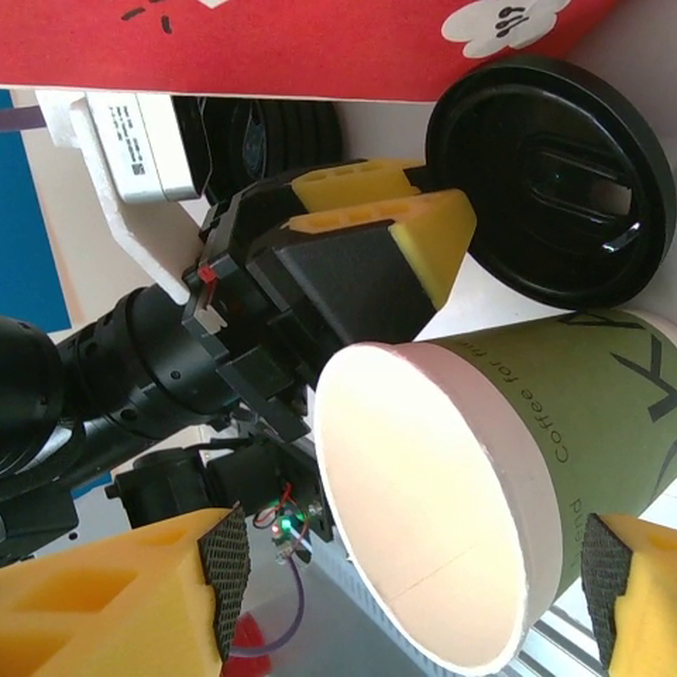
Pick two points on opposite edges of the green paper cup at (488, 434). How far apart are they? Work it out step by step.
Real span: about 11.2 cm
Opposite edges: (361, 576), (600, 311)
Span in the image = sqrt((600 - 361)^2 + (576 - 311)^2) = 357 px
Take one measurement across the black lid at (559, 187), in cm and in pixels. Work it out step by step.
Real span: about 8.4 cm
Opposite edges: (497, 62), (618, 303)
Span in the image = sqrt((618 - 497)^2 + (303 - 62)^2) = 270 px
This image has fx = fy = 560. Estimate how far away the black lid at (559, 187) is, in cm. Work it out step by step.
Distance from the camera = focal length * real span / span in the image = 560 * 8.4 / 270 = 17.4 cm
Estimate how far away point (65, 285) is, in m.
0.673
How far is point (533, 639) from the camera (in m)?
0.292
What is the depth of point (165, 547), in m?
0.076
